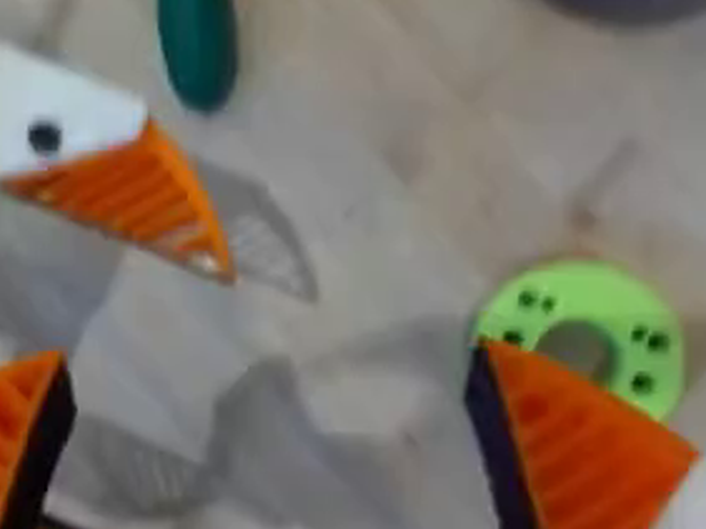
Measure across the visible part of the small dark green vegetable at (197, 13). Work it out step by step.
True size ≈ 3.5 cm
Edges: (158, 13), (234, 13)
Size in the image = 234 - 158 = 76 px
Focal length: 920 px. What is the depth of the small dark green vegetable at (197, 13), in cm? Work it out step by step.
Distance from the camera = focal length * true size / size in the image = 920 * 3.5 / 76 = 42.4 cm
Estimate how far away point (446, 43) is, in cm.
42.9
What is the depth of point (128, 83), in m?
0.454
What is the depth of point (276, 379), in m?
0.444
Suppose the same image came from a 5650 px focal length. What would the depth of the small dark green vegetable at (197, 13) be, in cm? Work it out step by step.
Distance from the camera = focal length * true size / size in the image = 5650 * 3.5 / 76 = 260.2 cm
